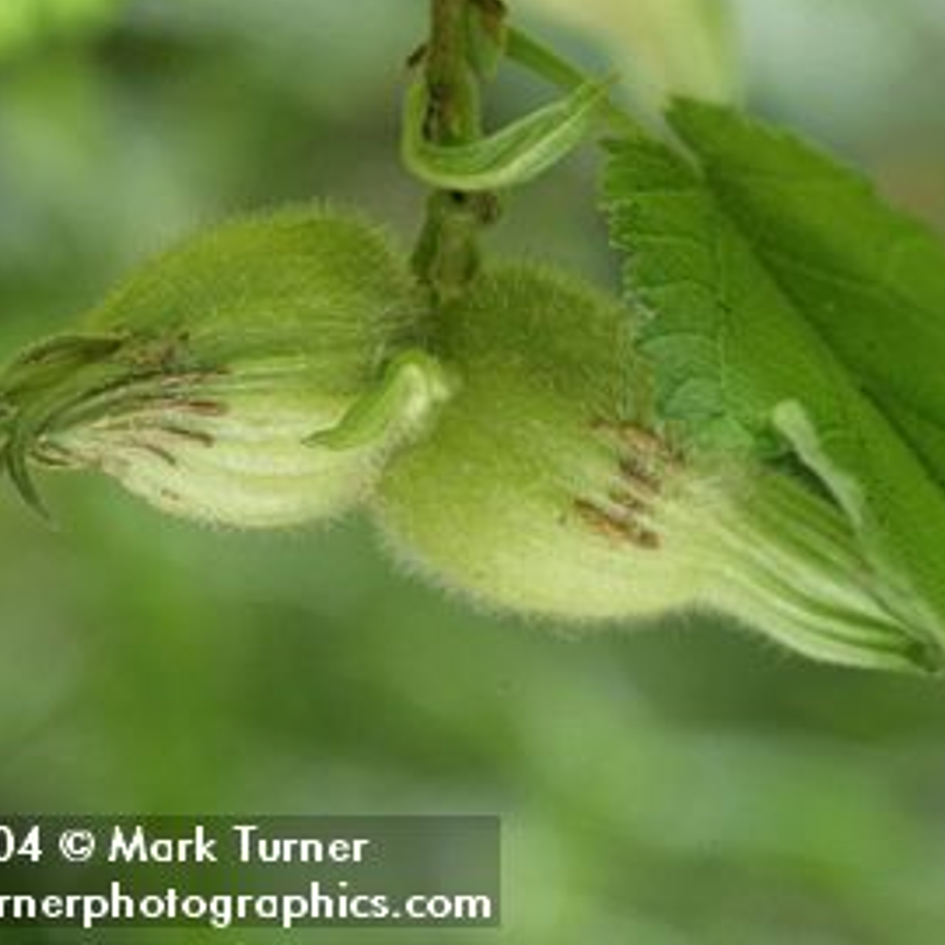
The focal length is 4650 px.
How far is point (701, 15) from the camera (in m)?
0.44
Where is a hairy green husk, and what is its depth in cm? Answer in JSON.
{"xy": [614, 491], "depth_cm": 29.8}
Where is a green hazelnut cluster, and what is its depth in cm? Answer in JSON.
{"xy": [428, 439], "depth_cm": 30.0}
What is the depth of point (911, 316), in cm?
31.4
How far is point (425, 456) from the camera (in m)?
0.30
